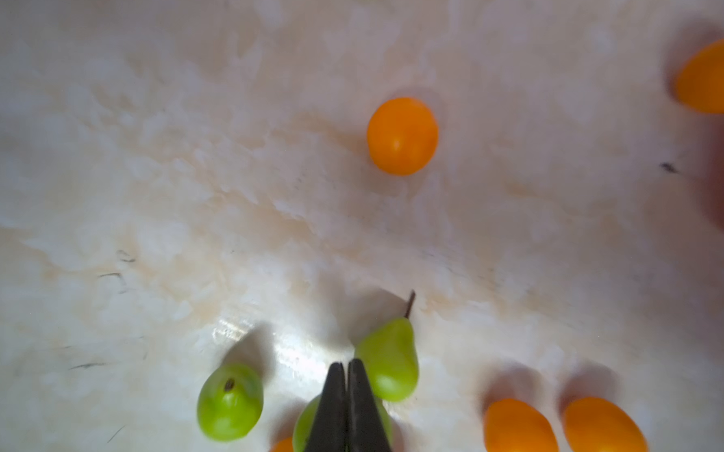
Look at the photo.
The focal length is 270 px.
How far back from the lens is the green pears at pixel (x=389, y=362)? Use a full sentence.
The green pears at pixel (x=389, y=362) has a depth from the camera of 12.6 cm.

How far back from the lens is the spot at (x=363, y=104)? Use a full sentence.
The spot at (x=363, y=104) has a depth from the camera of 14.1 cm.

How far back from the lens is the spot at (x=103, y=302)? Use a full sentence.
The spot at (x=103, y=302) has a depth from the camera of 13.8 cm.

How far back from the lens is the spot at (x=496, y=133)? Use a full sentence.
The spot at (x=496, y=133) has a depth from the camera of 14.9 cm.

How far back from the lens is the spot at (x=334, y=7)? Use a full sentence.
The spot at (x=334, y=7) has a depth from the camera of 13.6 cm.

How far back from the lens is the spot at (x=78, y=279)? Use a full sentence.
The spot at (x=78, y=279) has a depth from the camera of 13.6 cm.

